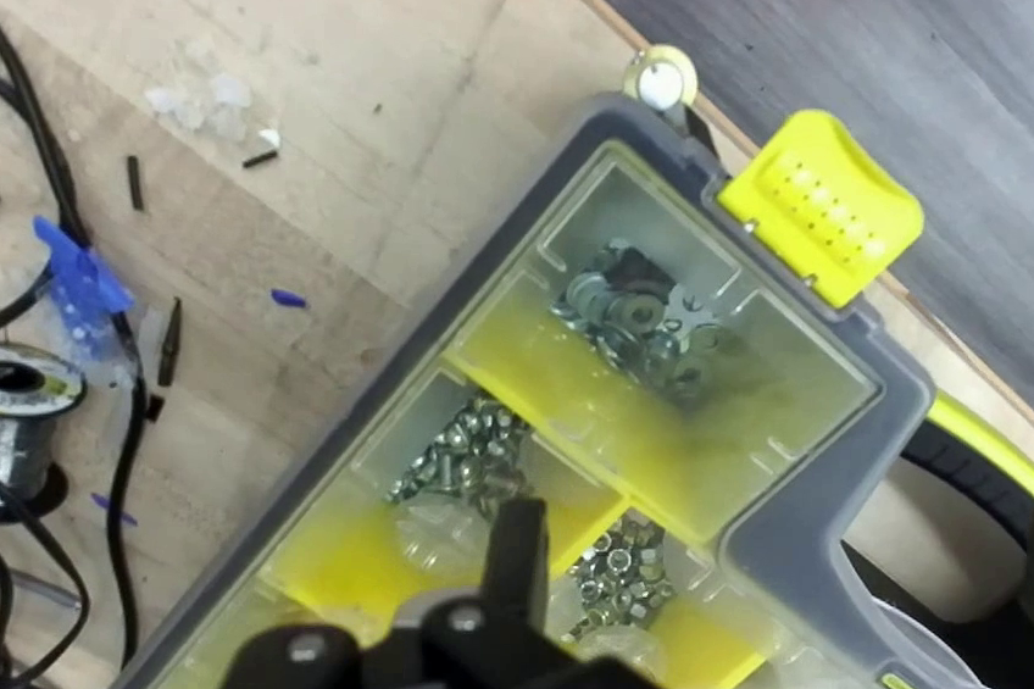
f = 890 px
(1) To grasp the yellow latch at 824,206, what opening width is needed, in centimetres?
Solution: 4.7cm or so.
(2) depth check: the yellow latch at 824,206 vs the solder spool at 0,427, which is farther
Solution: The solder spool, by depth.
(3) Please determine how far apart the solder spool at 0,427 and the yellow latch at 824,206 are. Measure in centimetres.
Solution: That's roughly 31.9cm.
